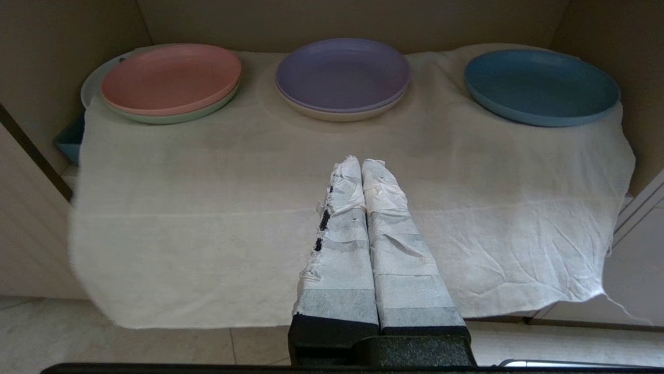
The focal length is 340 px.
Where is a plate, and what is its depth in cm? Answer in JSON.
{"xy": [542, 85], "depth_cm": 49.3}
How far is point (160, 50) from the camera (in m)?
0.511
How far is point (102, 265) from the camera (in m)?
0.411
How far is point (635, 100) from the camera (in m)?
0.436
